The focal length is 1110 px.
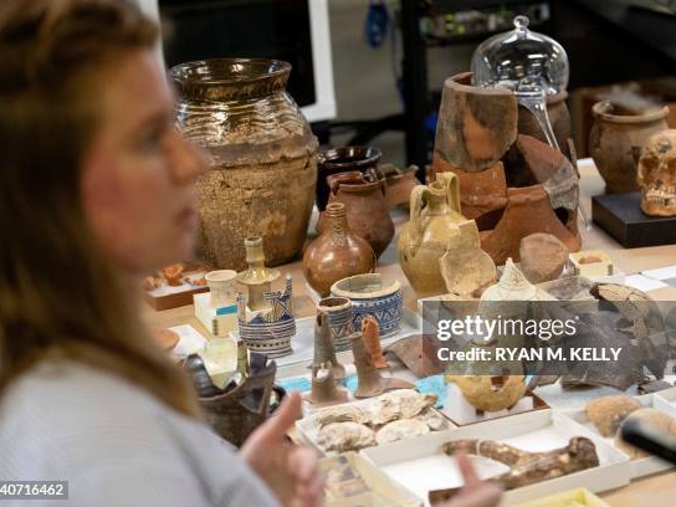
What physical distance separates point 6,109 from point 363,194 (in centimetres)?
171

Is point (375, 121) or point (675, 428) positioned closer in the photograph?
point (675, 428)

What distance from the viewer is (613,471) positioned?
1.62 meters

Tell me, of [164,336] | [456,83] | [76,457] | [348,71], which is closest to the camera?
[76,457]

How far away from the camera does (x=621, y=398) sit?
1.80 m

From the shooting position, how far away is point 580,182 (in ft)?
10.5

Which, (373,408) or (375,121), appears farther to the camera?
(375,121)

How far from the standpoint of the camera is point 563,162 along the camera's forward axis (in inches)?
102

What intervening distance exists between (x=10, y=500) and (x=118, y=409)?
5.7 inches

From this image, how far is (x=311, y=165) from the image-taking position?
8.83ft

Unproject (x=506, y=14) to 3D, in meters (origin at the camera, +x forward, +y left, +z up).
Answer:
(5.30, -0.80, 1.14)

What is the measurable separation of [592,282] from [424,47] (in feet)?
9.97

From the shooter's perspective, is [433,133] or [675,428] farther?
[433,133]

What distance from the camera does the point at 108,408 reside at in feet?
3.02

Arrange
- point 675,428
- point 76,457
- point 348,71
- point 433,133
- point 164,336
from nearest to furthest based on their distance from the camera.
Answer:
1. point 76,457
2. point 675,428
3. point 164,336
4. point 433,133
5. point 348,71

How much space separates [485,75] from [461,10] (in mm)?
2252

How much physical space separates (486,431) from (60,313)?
0.98 m

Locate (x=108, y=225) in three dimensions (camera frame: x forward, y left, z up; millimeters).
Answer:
(939, 193, 24)

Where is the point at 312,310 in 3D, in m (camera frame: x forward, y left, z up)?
(2.43, 0.06, -0.12)

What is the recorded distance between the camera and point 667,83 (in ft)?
18.2

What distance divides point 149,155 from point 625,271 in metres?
1.72

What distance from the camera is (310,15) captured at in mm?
4909

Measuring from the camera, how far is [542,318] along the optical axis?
6.49ft
